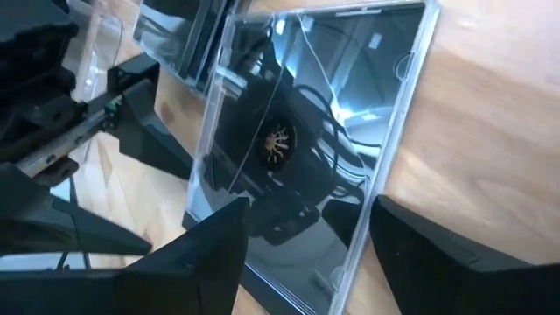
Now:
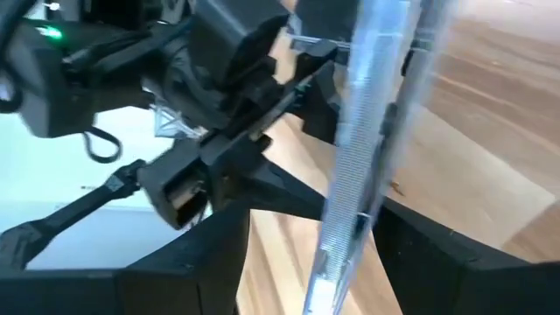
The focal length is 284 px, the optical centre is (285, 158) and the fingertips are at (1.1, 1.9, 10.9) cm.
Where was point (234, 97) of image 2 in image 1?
[3, 116]
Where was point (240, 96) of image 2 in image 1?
[11, 115]
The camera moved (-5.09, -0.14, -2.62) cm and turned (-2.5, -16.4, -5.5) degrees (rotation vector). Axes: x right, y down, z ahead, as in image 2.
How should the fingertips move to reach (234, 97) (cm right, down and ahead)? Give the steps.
Match in image 1: (3, 116)
Lens distortion: small
With the camera's turn undone = (3, 116) rotated by (2.5, 16.4, 5.5) degrees = (134, 94)
Parallax in x = 134 - 234 = -100 px
Pixels from centre = 134 - 285 = -151 px
Depth = (focal length * move right - pixels from centre * move ahead) / parallax = (284 * (-5.09) - (-151) * (-2.62)) / (-100) = (-1445.56 - 395.62) / (-100) = -1841.18 / (-100) = 18.4 cm
Right of the camera = (x - centre x) * depth / focal length = (234 - 285) * 18.4 / 284 = -3.3 cm
Down from the camera = (y - centre y) * depth / focal length = (97 - 158) * 18.4 / 284 = -4.0 cm
Offset = (right, down, depth) - fingertips = (-3.3, -4.0, 18.4) - (1.1, 1.9, 10.9) = (-4.4, -5.9, 7.5) cm
If I closed now, would that point be between the fingertips? no
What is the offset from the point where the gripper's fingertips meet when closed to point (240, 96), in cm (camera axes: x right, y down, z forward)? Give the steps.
Match in image 1: (11, 115)
Lens distortion: small
With the camera's turn undone = (11, 115) rotated by (2.5, 16.4, 5.5) degrees = (140, 93)
Parallax in x = 140 - 240 = -100 px
Pixels from centre = 140 - 285 = -145 px
Depth = (focal length * move right - pixels from centre * move ahead) / parallax = (284 * (-5.09) - (-145) * (-2.62)) / (-100) = (-1445.56 - 379.9) / (-100) = -1825.46 / (-100) = 18.3 cm
Right of the camera = (x - centre x) * depth / focal length = (240 - 285) * 18.3 / 284 = -2.9 cm
Down from the camera = (y - centre y) * depth / focal length = (96 - 158) * 18.3 / 284 = -4.0 cm
Offset = (right, down, depth) - fingertips = (-2.9, -4.0, 18.3) - (1.1, 1.9, 10.9) = (-4.0, -5.9, 7.4) cm
If I closed now, would that point be between the fingertips? no
